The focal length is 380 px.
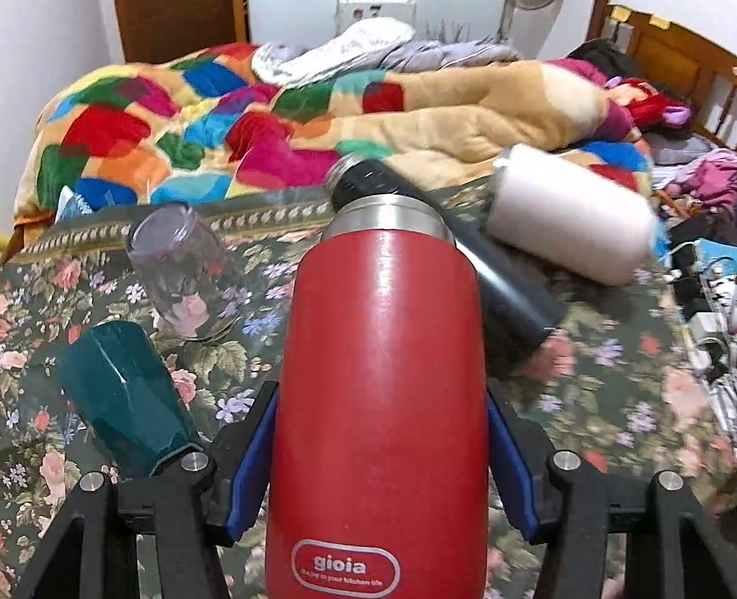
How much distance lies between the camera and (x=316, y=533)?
70 millimetres

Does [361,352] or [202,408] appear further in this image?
[202,408]

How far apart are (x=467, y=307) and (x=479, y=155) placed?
0.520m

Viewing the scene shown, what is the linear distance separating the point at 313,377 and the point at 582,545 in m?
0.070

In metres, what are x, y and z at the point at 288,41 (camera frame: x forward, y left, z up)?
(1.593, 0.432, 1.339)

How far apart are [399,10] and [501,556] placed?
5.990 ft

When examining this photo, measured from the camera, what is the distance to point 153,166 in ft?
1.627

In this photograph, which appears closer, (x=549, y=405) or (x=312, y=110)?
(x=549, y=405)

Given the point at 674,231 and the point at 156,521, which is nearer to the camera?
the point at 156,521

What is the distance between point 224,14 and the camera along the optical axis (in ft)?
5.817

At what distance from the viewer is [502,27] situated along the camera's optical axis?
1.480m

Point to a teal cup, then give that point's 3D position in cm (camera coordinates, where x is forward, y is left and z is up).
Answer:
(124, 394), at (16.5, 13.0, -5.1)

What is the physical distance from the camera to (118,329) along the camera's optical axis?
7.31 inches

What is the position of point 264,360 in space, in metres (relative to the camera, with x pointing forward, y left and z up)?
(0.241, 0.069, -0.040)

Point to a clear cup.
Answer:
(183, 272)

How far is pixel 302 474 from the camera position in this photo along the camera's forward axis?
3.11 inches

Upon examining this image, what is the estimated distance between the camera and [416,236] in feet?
0.337

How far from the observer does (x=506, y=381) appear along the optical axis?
9.14 inches
